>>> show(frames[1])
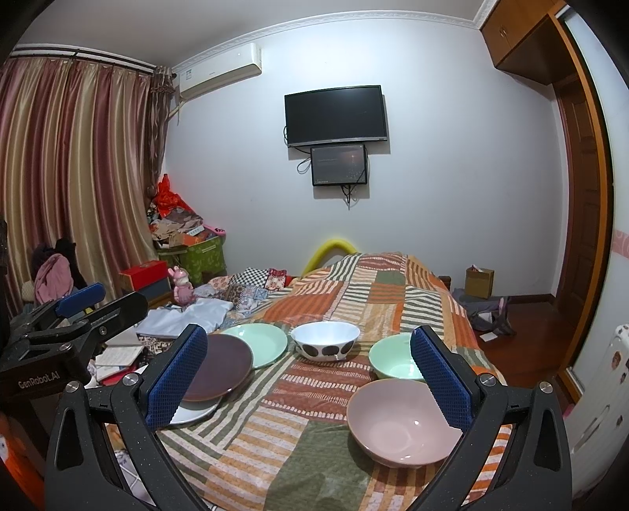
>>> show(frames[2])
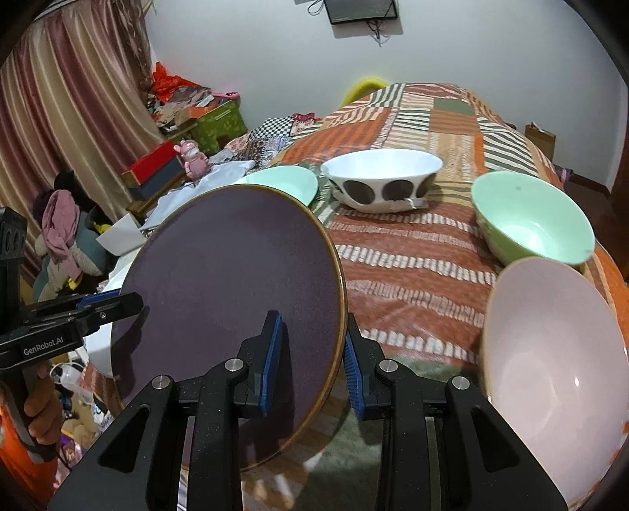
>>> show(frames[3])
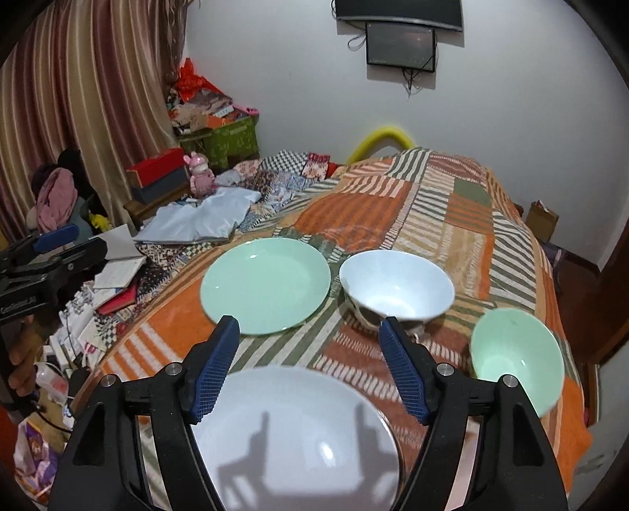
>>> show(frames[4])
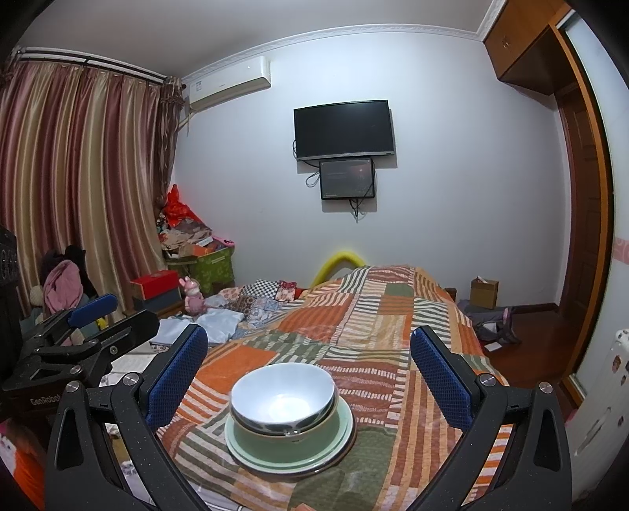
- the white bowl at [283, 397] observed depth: 33.4 cm.
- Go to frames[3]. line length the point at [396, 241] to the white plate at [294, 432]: 34.7 cm.
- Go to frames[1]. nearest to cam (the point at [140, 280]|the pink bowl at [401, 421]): The pink bowl at [401, 421].
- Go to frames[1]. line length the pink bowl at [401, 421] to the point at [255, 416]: 21.6 cm.
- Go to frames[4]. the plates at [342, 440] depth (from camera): 26.1 cm.
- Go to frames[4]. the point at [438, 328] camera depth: 61.2 cm.
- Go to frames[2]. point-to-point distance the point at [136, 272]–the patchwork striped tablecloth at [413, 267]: 23.5 cm.
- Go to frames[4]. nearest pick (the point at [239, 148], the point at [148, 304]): The point at [148, 304].
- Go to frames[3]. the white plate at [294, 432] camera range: 17.7 cm.
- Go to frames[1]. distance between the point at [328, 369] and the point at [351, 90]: 176.0 cm.
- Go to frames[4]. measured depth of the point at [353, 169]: 163.5 cm.
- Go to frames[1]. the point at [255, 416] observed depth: 30.9 cm.
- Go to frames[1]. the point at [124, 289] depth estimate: 107.8 cm.
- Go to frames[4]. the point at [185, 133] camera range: 203.1 cm.
